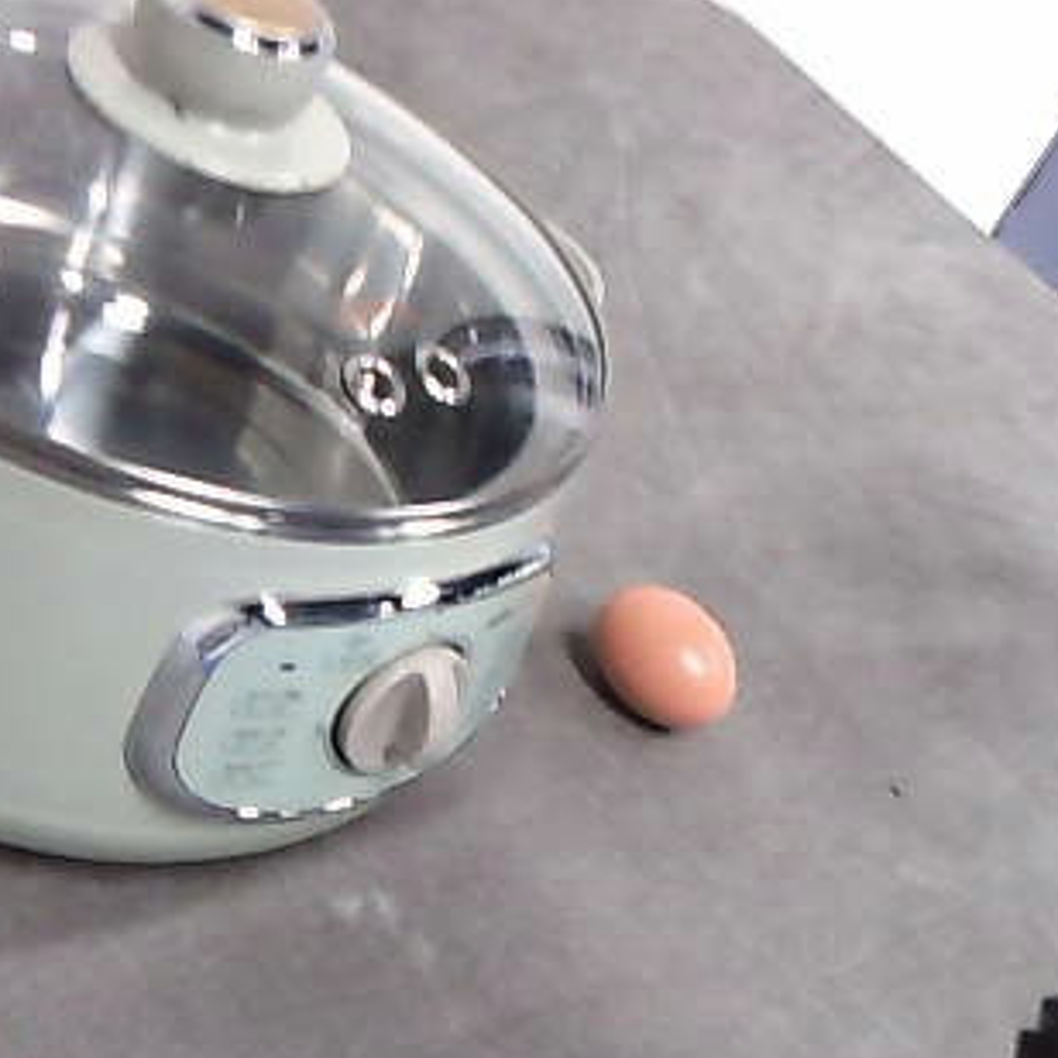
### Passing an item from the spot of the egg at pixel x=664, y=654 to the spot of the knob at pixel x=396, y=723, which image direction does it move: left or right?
Left.

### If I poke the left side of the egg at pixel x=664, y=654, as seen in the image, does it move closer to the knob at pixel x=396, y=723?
No.

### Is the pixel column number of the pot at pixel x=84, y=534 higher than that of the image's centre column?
No.

